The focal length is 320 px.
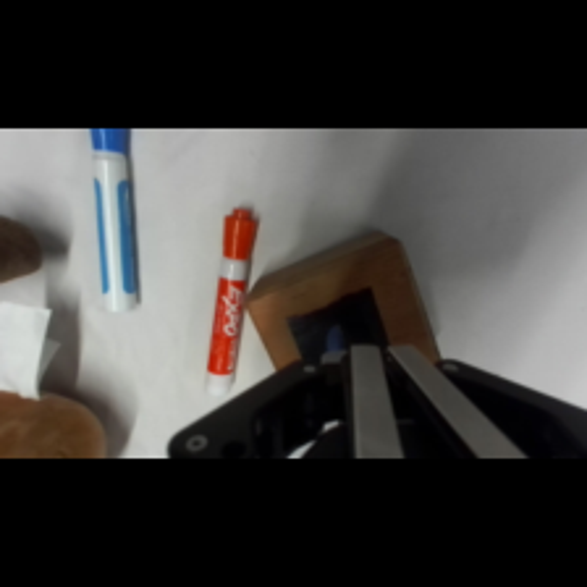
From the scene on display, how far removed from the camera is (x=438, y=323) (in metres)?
0.200

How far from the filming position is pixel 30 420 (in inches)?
7.22

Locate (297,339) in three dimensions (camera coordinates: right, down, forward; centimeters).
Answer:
(0.1, 2.2, 16.9)

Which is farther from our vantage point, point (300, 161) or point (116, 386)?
point (116, 386)

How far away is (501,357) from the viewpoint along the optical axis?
20.3 centimetres

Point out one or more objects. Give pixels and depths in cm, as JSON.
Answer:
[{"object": "red marker", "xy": [231, 302], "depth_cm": 19.0}, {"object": "block", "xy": [344, 281], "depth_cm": 15.8}, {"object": "blue marker", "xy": [116, 216], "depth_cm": 18.2}]

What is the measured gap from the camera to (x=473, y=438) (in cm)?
7.2

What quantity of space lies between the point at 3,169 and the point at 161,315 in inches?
4.97

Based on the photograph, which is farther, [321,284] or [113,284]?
[113,284]

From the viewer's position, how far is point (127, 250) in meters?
0.190

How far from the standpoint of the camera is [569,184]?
17.5 cm

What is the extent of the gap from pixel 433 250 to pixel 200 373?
171mm

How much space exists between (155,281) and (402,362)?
162mm

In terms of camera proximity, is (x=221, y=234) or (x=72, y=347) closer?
(x=221, y=234)

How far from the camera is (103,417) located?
0.235 metres

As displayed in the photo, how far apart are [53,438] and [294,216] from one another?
0.624ft

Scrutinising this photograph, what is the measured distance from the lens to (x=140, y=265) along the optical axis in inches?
7.92

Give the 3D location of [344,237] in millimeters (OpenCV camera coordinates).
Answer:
(30, -36, 189)
